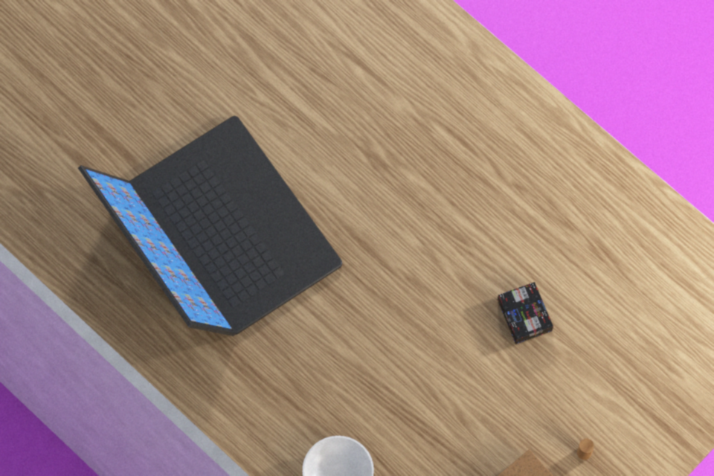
Checking: how far is the cylinder located at (585,448) from my camera right now?
Answer:
Depth: 4.50 metres.
I'd like to know the distance between the box located at (525,312) and the cylinder located at (585,448).
Answer:
I get 0.27 metres.
Can you tell how far the laptop located at (219,230) is from the camera?
Answer:
Approximately 4.67 metres.
Please verify whether the lens is less than 2 metres from point (321,305). Write 1 for yes and 0 for no.
Answer:
0
What depth would a depth sensor at the camera report for the box located at (525,312)?
Answer:
4.60 metres, roughly.
What distance separates point (704,279) from the camera?
Answer:
I'd say 4.66 metres.
How far apart, point to point, are point (321,305) and the laptop located at (219,230)?
Answer:
~0.23 metres
